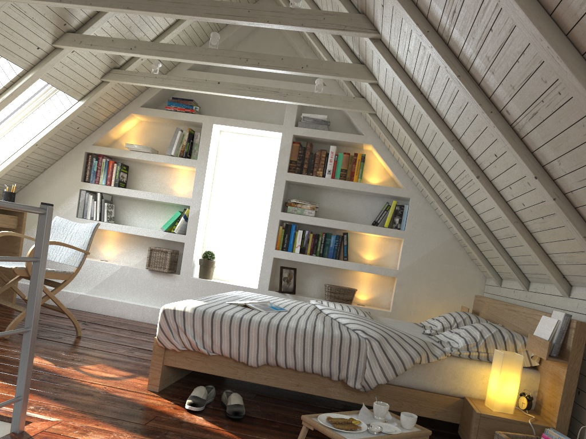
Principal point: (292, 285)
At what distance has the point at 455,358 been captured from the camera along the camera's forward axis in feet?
7.59

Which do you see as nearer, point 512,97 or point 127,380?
point 512,97

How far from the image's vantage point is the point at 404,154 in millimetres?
3592

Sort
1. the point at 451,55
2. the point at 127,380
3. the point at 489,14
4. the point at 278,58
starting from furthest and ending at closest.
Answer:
1. the point at 278,58
2. the point at 127,380
3. the point at 451,55
4. the point at 489,14

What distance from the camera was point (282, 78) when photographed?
14.4 feet

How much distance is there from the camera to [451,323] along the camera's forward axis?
3.07 metres

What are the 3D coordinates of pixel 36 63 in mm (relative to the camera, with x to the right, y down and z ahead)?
(-1693, -1464, 3320)

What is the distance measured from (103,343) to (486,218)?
254 centimetres

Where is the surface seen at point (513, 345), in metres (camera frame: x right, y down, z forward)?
(1.02, 0.28, 2.34)

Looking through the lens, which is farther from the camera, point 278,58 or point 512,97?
point 278,58

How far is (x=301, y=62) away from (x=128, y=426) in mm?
2272

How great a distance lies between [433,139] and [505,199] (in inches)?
23.5

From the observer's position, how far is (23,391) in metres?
1.78

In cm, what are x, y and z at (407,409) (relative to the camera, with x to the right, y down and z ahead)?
(54, 58, 235)

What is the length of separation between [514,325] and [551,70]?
1.76 m

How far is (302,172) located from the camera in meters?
4.22

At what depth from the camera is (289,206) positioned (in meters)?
4.24

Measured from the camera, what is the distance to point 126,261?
4652 millimetres

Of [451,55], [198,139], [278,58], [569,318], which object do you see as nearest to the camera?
[451,55]

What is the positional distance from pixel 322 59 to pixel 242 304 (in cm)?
234

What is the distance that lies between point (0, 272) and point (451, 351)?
297 cm

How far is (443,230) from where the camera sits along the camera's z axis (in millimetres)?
4042

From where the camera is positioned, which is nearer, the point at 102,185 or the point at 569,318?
the point at 569,318
